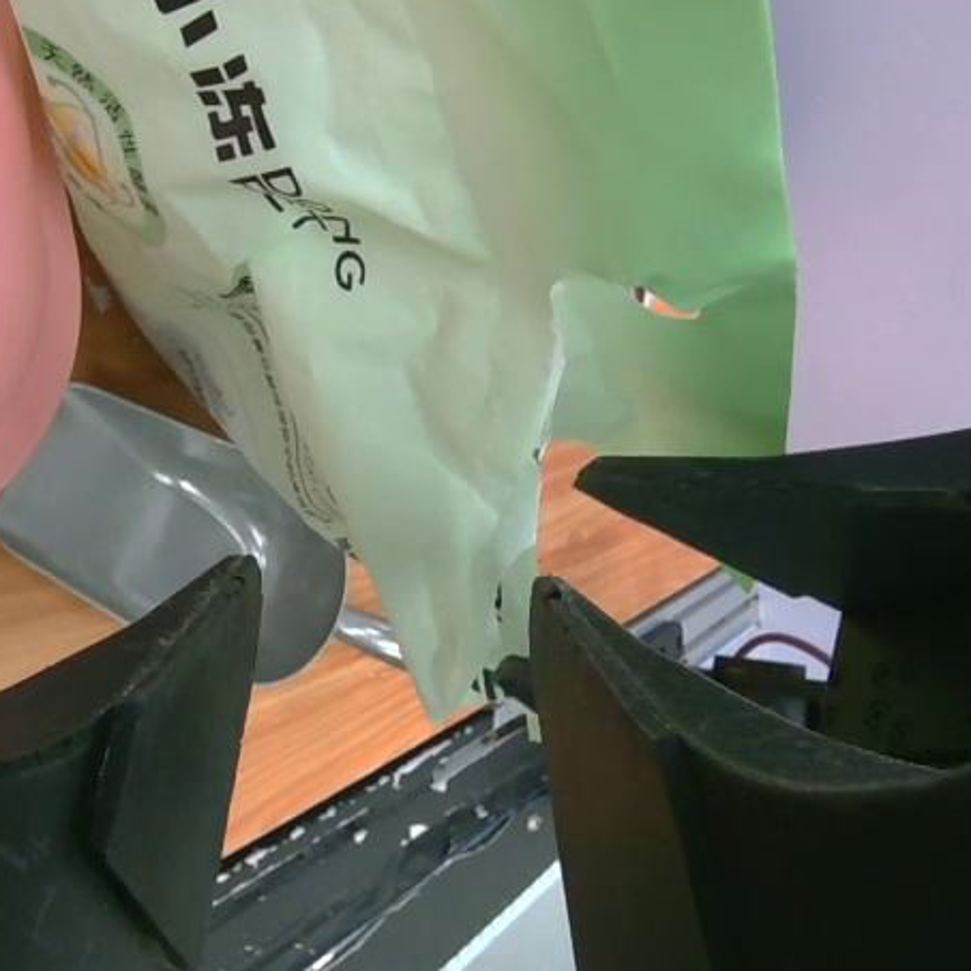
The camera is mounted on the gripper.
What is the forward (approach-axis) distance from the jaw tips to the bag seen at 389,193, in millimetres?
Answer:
53 mm
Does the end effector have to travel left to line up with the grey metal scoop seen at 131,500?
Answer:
yes
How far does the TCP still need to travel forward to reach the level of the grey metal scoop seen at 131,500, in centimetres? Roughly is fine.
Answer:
10 cm
